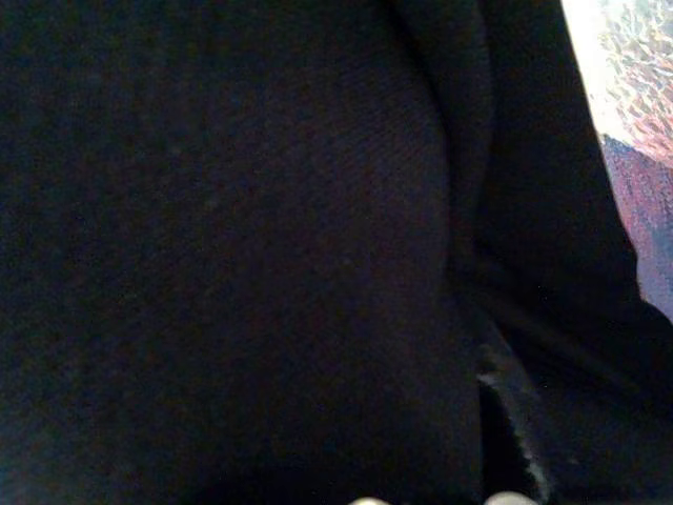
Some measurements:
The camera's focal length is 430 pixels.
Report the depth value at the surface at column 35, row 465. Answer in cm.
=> Roughly 6.1 cm.
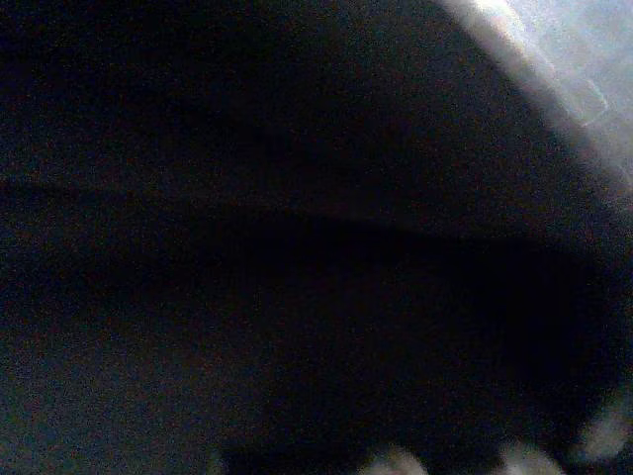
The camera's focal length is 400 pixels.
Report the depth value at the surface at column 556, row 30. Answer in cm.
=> Roughly 8.5 cm.
